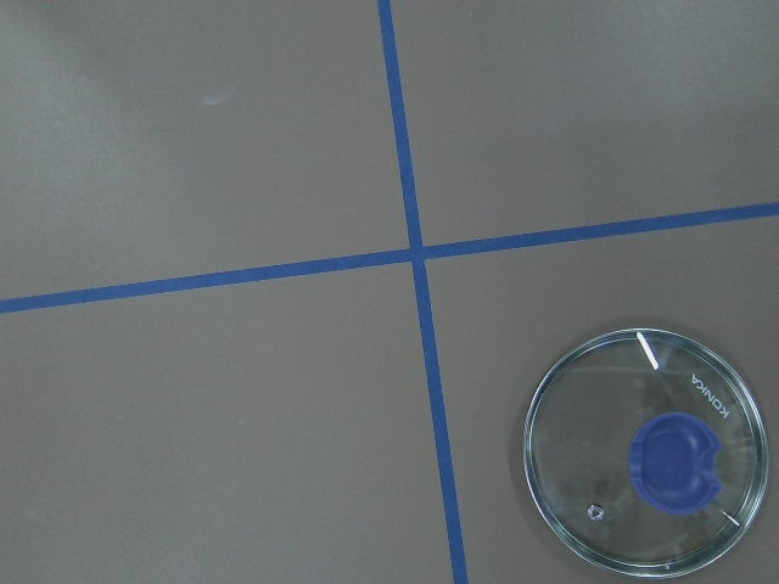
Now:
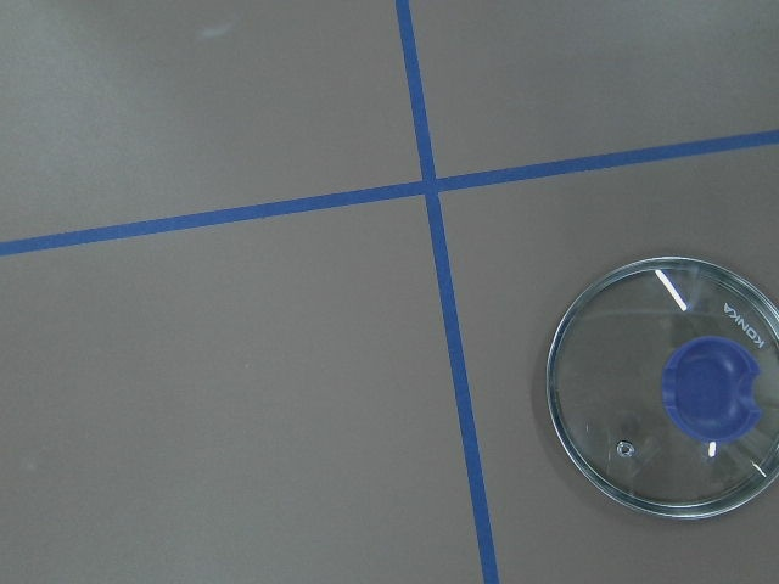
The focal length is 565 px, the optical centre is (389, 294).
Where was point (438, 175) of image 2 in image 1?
[425, 243]
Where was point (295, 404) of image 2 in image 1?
[284, 461]
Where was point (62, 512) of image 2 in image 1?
[61, 560]
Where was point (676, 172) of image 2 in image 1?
[651, 245]
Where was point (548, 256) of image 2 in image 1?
[528, 323]
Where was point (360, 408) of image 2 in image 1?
[346, 466]
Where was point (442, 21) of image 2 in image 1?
[432, 95]
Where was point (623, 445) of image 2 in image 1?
[594, 509]
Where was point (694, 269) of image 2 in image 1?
[667, 340]
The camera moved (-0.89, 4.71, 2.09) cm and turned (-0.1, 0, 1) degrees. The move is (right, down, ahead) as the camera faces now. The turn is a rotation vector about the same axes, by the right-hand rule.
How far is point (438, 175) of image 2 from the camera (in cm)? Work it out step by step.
Same point in image 1: (425, 243)
Lens distortion: small
Without the rotation = (425, 243) rotated by (0.1, 0, -1) degrees = (424, 241)
Parallax in y = 241 - 175 = 66 px
Pixels from centre = 241 - 294 = -53 px
Depth = (focal length * move down - pixels from centre * move ahead) / parallax = (565 * 4.71 - (-53) * 2.09) / 66 = (2661.15 - (-110.77)) / 66 = 2771.92 / 66 = 42.0 cm
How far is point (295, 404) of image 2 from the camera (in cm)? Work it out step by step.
Same point in image 1: (284, 461)
Lens distortion: small
Without the rotation = (284, 461) rotated by (0.1, 0, -1) degrees = (287, 462)
Parallax in y = 462 - 404 = 58 px
Pixels from centre = 462 - 294 = 168 px
Depth = (focal length * move down - pixels from centre * move ahead) / parallax = (565 * 4.71 - 168 * 2.09) / 58 = (2661.15 - 351.12) / 58 = 2310.03 / 58 = 39.8 cm
